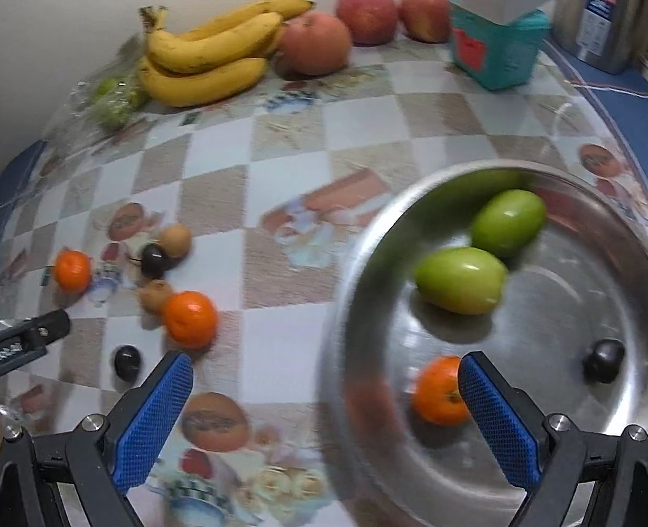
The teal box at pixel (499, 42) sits 20.1 centimeters from the camera.
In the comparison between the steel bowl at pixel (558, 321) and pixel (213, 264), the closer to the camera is the steel bowl at pixel (558, 321).
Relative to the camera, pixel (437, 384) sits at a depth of 14.6 centimeters.
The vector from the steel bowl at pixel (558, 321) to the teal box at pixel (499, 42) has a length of 23.2 centimeters.
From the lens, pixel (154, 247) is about 22.5 centimeters away.
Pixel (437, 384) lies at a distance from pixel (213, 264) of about 17.2 centimeters.
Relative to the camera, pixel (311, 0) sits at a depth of 31.1 centimeters.
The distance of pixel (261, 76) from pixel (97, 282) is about 28.1 centimeters.
